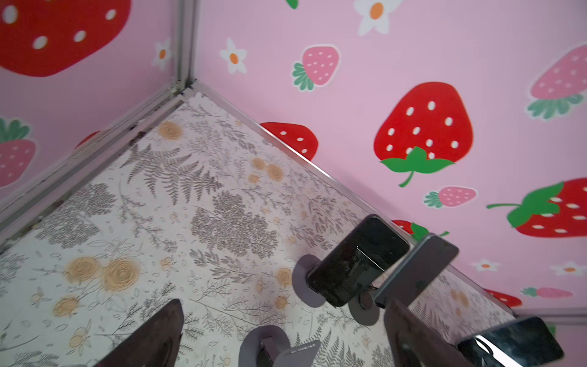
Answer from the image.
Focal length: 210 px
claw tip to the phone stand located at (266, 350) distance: 9.8 inches
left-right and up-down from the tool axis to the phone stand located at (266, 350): 1.0 inches left; 8.9 inches down
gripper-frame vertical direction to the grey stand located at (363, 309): down
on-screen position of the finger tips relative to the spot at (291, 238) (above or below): below
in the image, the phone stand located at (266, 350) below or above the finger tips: below
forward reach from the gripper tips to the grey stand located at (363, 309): 8.1 inches
